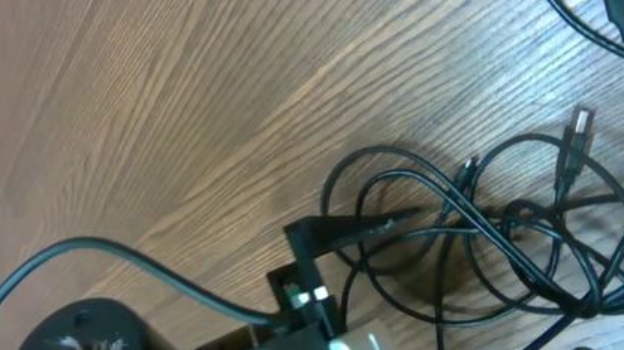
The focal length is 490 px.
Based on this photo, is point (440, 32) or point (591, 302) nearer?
point (591, 302)

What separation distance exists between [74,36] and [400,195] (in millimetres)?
402

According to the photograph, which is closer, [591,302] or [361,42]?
[591,302]

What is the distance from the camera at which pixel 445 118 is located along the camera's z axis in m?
0.310

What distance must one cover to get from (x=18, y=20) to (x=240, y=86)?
355 millimetres

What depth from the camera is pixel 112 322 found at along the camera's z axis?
205 mm

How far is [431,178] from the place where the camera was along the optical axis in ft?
1.062

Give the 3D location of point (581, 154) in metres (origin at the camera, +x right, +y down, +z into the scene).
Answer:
(0.151, -0.011, 0.262)

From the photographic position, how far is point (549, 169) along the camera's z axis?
0.279 m

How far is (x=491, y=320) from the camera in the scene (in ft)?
1.053

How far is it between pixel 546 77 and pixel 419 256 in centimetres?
15.0

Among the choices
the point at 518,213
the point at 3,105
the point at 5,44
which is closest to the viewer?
the point at 518,213

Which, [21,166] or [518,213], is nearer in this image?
[518,213]

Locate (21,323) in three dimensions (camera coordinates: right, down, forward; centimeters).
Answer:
(-49.7, 25.7, 85.3)

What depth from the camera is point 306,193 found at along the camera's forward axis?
39.7cm

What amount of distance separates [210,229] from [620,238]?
35.0cm

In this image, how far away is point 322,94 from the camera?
362 mm

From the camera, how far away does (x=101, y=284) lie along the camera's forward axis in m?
0.643

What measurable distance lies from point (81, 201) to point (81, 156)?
6.3 centimetres

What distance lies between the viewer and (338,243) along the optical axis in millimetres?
274

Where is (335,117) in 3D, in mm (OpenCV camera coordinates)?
(18, -42, 361)

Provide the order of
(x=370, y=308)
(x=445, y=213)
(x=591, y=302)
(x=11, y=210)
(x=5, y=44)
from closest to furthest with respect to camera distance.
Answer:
(x=591, y=302)
(x=445, y=213)
(x=370, y=308)
(x=5, y=44)
(x=11, y=210)

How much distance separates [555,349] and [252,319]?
7.77 inches
